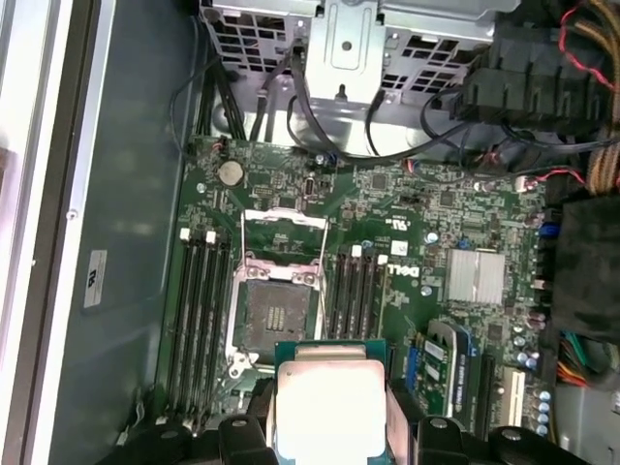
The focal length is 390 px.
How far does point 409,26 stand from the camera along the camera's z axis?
9.72 inches

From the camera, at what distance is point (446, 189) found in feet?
1.058

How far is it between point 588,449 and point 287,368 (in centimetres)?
27.4

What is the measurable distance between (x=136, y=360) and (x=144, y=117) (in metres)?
0.172

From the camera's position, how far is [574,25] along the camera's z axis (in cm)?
23.8

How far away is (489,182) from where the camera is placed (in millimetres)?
320

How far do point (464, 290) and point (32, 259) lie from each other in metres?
0.287

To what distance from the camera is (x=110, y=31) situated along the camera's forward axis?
0.559ft

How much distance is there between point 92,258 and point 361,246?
18.7cm

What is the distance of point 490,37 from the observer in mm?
247

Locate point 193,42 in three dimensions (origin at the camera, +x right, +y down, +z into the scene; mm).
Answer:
(-95, -160, 312)

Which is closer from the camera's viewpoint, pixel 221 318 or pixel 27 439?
pixel 27 439

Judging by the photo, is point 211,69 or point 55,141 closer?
point 55,141

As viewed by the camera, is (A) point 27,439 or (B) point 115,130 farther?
(B) point 115,130

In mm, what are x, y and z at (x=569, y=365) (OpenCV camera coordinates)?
(197, 97, 287)

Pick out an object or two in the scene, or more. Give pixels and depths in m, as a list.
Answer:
- black socket (279,314): 0.312 m
- cpu (329,403): 0.149 m

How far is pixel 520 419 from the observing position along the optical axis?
0.985 ft

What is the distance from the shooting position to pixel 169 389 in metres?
0.306
